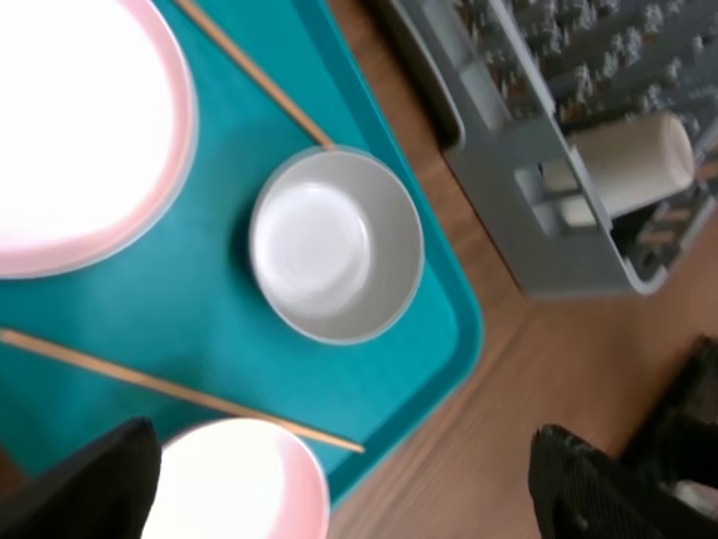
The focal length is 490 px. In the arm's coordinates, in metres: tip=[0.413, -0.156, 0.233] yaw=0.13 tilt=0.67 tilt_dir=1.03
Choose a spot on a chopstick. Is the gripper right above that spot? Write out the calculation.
Chopstick: pixel (5, 336)
Going straight down, the gripper lands at: (180, 341)
Error right in the picture ≈ -0.090 m
Error up in the picture ≈ 0.006 m
Picture right, in the arm's axes = (cos(yaw), sin(yaw)) = (cos(0.13), sin(0.13)) = (0.992, 0.130)
Picture up, in the arm's axes = (-sin(yaw), cos(yaw)) = (-0.130, 0.992)
Move = error right × picture right + error up × picture up = -0.090 × (0.992, 0.130) + 0.006 × (-0.130, 0.992) = (-0.090, -0.006) m
Goal = tip + move = (0.413, -0.156) + (-0.090, -0.006) = (0.323, -0.162) m
Length of the move = √((-0.090)² + (-0.006)²) = 0.090 m
Lined up (within 0.02 m)? 0.090 ≥ 0.02, so no
